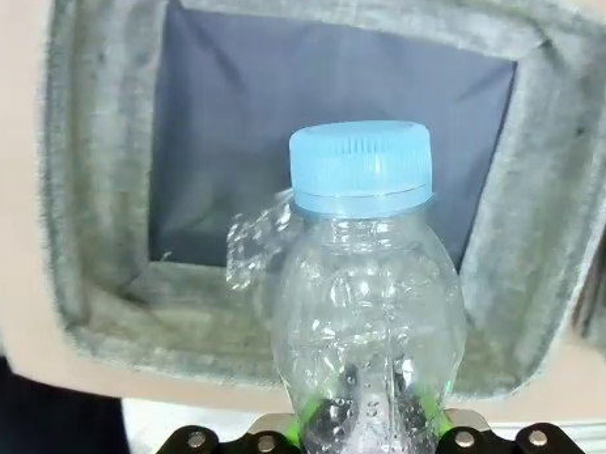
**Who's farther from the camera here, the point at (546, 326) or the blue-capped bottle @ (368, 321)?**
The point at (546, 326) is more distant.

**Who's farther from the camera here, the point at (198, 221) or the point at (589, 174)?**
The point at (198, 221) is more distant.

**The point at (597, 90) is how far from the camera? Report lengths in millimeters.**
I'd say 216mm.

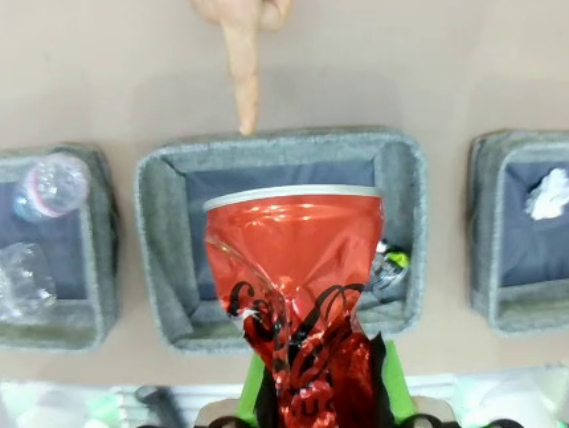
**Who's farther from the camera here, the point at (78, 24) or the crushed red can @ (299, 383)?**
The point at (78, 24) is more distant.

**The point at (351, 157) is how far from the camera? Report lengths in millimeters.**
I'd say 527mm.

